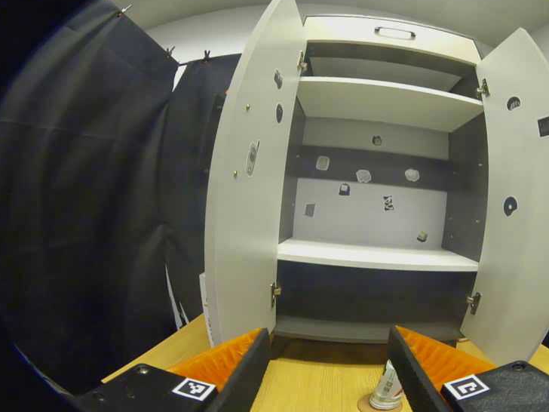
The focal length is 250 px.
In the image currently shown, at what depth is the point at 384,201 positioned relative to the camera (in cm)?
69.8

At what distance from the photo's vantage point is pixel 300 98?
1.993 ft

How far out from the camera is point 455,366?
6.2 centimetres

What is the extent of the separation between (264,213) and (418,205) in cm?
54.7

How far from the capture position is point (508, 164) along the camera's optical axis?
0.294m

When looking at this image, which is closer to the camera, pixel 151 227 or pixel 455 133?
pixel 455 133

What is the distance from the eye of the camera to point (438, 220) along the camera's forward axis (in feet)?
2.132

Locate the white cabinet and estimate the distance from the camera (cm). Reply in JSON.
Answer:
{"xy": [378, 190], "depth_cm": 70.4}

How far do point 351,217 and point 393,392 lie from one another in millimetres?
571

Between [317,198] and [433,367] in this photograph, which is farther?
[317,198]

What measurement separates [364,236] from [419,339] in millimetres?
649

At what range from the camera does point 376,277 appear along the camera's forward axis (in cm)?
66.1

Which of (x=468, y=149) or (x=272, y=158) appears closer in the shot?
(x=272, y=158)

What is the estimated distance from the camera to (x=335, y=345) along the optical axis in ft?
1.780

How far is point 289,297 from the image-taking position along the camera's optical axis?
25.25 inches

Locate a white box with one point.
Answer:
[207, 311]

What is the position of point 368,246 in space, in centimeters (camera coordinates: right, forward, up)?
(26.7, 64.6, -13.3)

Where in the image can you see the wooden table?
[318, 408]

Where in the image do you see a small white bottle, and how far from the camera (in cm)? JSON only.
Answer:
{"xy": [387, 392], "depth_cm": 27.5}

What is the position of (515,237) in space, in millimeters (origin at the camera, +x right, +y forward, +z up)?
(416, 261, -59)

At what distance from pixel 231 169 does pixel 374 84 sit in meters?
0.425
